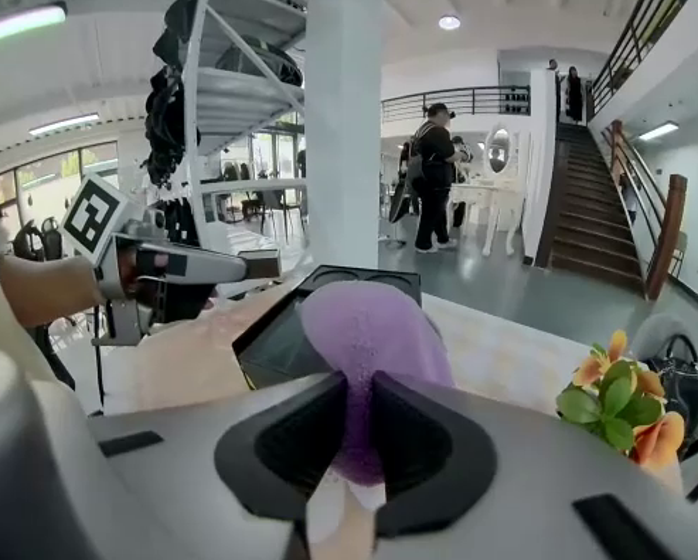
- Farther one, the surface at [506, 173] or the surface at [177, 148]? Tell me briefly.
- the surface at [506, 173]
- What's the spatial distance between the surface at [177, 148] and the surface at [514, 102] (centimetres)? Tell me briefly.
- Roughly 633.0 cm in a straight line.
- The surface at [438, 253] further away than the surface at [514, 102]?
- no
